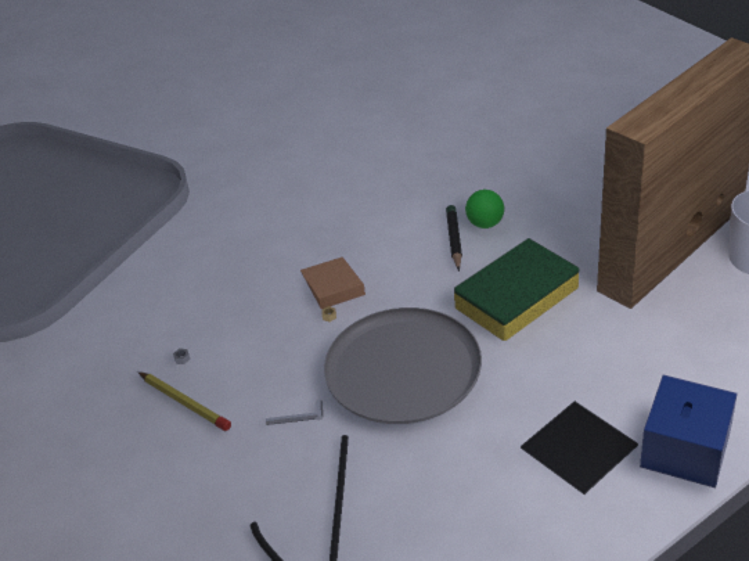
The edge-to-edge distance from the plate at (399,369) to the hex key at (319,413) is 1.0 cm.
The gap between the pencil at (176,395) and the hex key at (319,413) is 2.8 cm.
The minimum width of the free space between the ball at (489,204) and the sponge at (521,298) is 4.9 cm.
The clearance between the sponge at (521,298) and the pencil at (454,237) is 3.0 cm.
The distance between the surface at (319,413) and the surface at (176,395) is 12.5 cm.
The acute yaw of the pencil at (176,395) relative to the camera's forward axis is 46°.
